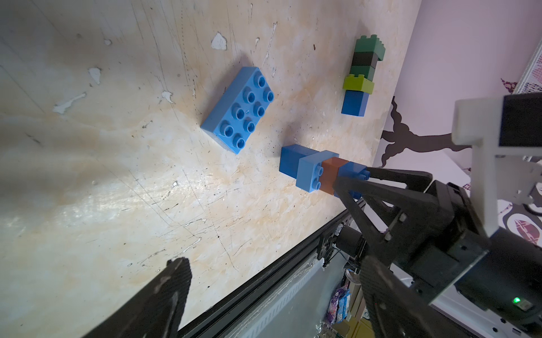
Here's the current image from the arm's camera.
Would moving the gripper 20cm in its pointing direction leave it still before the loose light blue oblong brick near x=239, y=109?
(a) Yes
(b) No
(b)

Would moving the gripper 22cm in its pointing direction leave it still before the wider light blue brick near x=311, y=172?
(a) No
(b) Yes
(a)

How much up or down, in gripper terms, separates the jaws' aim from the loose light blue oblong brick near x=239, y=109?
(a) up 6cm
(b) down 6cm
(a)

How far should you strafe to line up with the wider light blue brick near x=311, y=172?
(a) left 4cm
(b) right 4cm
(b)

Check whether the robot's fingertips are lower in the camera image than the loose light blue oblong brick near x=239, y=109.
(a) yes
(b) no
(a)

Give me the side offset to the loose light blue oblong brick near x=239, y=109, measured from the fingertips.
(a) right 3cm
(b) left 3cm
(b)

